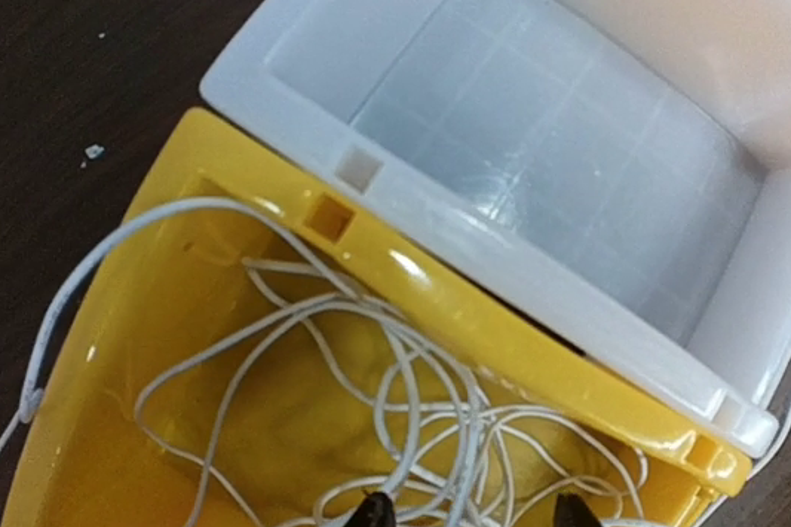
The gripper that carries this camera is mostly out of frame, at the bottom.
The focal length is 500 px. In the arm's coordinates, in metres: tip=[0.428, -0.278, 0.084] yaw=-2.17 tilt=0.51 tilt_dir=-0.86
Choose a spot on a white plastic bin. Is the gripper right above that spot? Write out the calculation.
White plastic bin: at (589, 88)
Where the gripper would land: (444, 430)
Error right in the image ≈ 0.052 m
Error up in the image ≈ 0.119 m
Image right, in the arm's axes = (cos(yaw), sin(yaw)) = (cos(-2.17), sin(-2.17)) = (-0.564, -0.826)
Image up, in the arm's axes = (-sin(yaw), cos(yaw)) = (0.826, -0.564)
Move = error right × image right + error up × image up = 0.052 × (-0.564, -0.826) + 0.119 × (0.826, -0.564) = (0.069, -0.110) m
New position = tip + move = (0.428, -0.278) + (0.069, -0.110) = (0.497, -0.388) m
Distance to move = √(0.069² + (-0.110)²) = 0.130 m
Lined up (within 0.02 m)? 0.130 ≥ 0.02, so no
